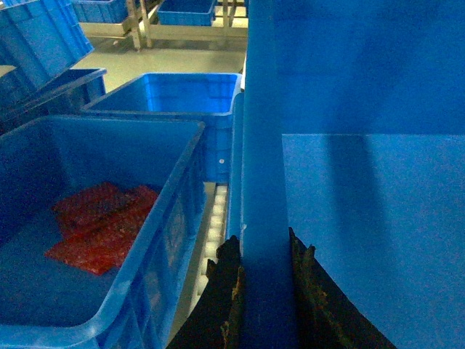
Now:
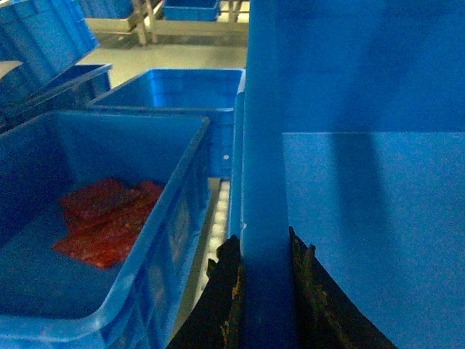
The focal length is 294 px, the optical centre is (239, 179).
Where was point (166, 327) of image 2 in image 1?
[162, 333]
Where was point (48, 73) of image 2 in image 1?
[42, 77]
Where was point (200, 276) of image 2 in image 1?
[196, 281]
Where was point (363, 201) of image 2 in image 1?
[359, 204]
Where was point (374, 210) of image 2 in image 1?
[370, 213]
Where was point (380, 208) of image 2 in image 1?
[376, 211]
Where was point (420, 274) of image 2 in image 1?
[416, 277]
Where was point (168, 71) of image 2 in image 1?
[163, 76]
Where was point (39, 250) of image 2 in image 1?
[32, 256]
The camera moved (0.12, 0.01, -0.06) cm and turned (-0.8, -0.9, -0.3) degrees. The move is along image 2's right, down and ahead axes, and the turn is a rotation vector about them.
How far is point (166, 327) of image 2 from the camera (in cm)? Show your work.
In image 1: (162, 333)
Lens distortion: small
Without the rotation = (162, 333) rotated by (0.8, 0.9, 0.3) degrees = (167, 327)
Shift in x = 167 - 166 = 1 px, too small to triangulate
Depth ≈ 33.4 cm
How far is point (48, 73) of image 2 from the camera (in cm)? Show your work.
In image 1: (42, 77)
Lens distortion: small
Without the rotation = (42, 77) rotated by (0.8, 0.9, 0.3) degrees = (48, 72)
Shift in y = 72 - 73 = -1 px, too small to triangulate
Depth ≈ 69.2 cm
